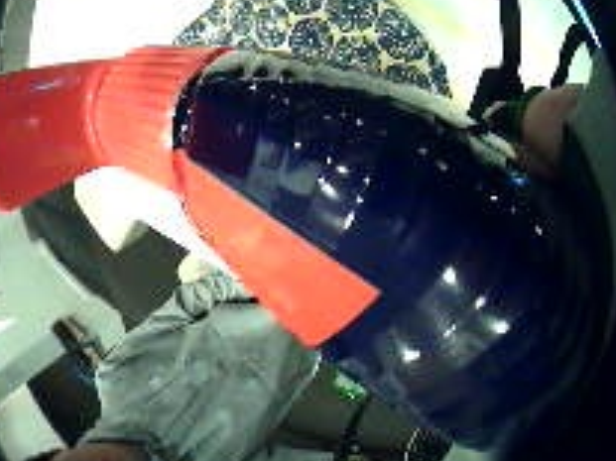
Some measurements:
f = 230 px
Going by depth from the camera, is point x=102, y=173 the nearer one relative to point x=233, y=298? Yes or no? Answer: yes
Say the depth of point x=287, y=394. Round it. Tell me briefly. Answer: Roughly 48 cm from the viewpoint.
Tell me the distance from the viewpoint to point x=230, y=281. Round it. Tell me briefly. Answer: About 59 cm from the camera.
